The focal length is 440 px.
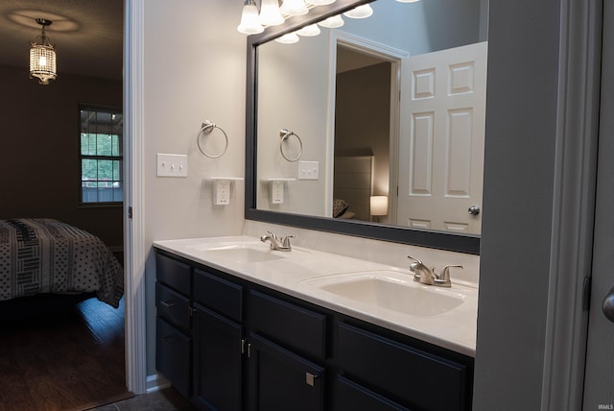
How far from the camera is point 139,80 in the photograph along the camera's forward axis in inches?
86.0

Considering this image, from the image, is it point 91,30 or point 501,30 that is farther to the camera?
point 91,30

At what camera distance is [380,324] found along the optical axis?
1.07 meters

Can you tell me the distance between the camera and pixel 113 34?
14.0ft

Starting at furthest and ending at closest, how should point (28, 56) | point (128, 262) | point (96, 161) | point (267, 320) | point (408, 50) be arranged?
point (96, 161) > point (28, 56) > point (128, 262) > point (408, 50) > point (267, 320)

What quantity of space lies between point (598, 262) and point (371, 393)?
640mm

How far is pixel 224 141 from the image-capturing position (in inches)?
98.4

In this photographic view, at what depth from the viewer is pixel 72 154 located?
5.91 metres

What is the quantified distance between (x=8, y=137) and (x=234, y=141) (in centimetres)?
442

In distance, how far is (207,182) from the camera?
2453 mm

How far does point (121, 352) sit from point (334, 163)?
6.07ft

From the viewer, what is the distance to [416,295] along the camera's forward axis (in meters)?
1.45

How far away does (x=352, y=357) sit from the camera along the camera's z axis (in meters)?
1.16

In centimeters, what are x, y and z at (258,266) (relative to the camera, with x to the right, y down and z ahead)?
(-19, 24, 170)

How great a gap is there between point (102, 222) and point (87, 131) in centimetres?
127

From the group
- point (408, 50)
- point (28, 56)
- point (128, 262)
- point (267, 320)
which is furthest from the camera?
point (28, 56)

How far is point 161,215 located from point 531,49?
1.96 m

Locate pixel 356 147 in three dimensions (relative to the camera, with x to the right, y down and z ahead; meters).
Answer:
(0.23, -0.27, 2.02)

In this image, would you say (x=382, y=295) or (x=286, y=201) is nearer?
(x=382, y=295)

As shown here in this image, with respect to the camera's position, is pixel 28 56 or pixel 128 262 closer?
pixel 128 262

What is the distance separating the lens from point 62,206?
19.3 ft

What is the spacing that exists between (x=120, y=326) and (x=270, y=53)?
2264 millimetres

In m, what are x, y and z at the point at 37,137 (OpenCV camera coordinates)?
(-3.45, -0.87, 5.65)
